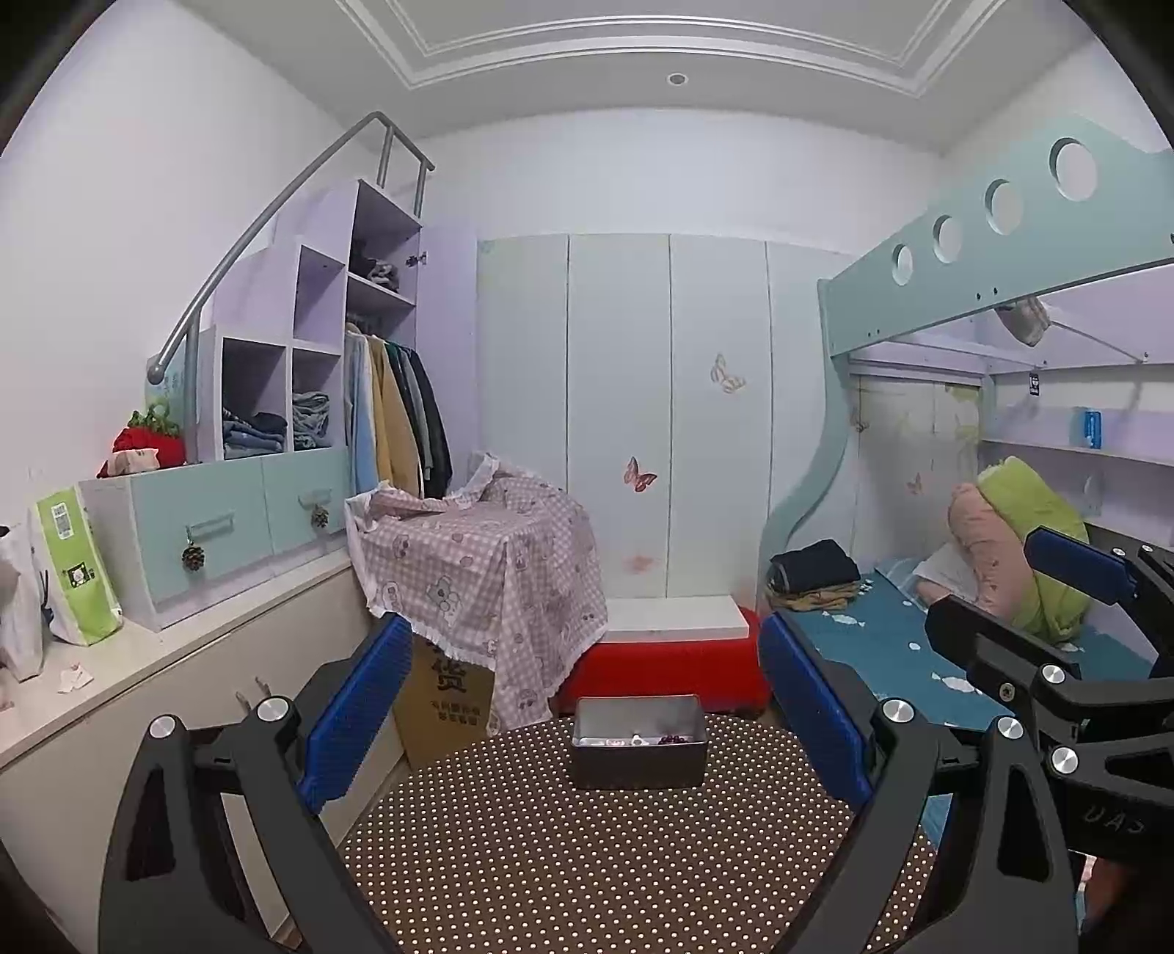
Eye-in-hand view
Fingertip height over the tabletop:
33 cm
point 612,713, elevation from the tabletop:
5 cm
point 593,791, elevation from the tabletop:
0 cm
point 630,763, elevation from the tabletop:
4 cm
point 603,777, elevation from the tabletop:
2 cm
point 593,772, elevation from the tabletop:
3 cm
